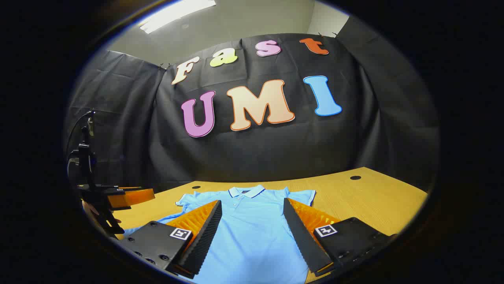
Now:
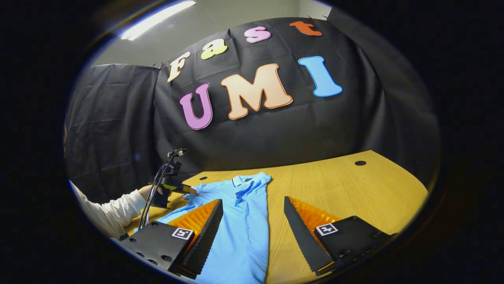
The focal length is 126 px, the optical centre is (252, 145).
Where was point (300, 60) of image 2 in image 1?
[305, 79]
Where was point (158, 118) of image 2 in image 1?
[155, 120]
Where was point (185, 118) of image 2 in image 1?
[184, 123]
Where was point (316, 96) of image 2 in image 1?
[317, 115]
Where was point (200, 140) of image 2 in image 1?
[196, 148]
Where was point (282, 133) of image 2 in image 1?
[282, 148]
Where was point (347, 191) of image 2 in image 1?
[346, 201]
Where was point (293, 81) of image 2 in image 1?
[297, 99]
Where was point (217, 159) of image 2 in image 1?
[212, 169]
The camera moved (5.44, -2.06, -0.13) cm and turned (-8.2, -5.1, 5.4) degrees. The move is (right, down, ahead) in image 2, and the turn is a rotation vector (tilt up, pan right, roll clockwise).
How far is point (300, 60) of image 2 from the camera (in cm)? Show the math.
In image 1: (305, 79)
Lens distortion: too large to triangulate
Depth by eye ≈ 52.8 cm
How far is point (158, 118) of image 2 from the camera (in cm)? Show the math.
In image 1: (155, 120)
Lens distortion: too large to triangulate
Depth by eye ≈ 86.6 cm
